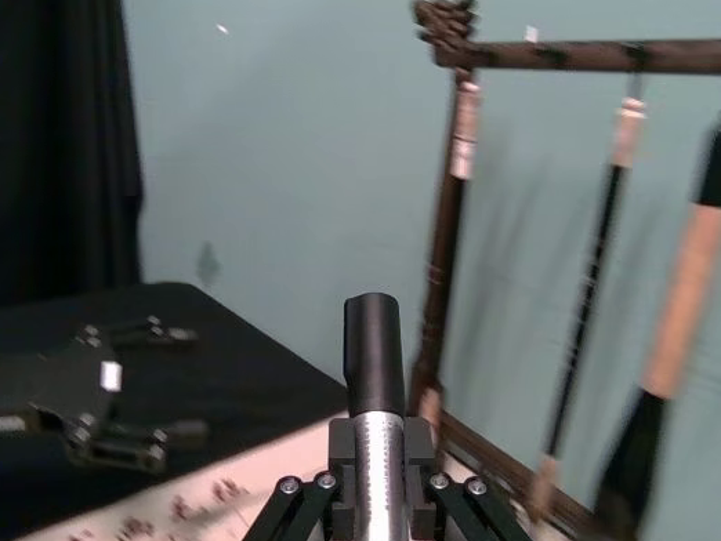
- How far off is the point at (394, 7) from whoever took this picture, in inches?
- Maybe 18.1 inches.
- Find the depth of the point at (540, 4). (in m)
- 0.370 metres or so.
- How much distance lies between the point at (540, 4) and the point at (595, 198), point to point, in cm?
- Around 13.9 centimetres.
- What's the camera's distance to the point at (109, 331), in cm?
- The camera is 34.2 centimetres from the point at (109, 331).
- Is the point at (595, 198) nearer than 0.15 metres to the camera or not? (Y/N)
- N
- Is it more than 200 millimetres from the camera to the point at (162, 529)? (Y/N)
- Y
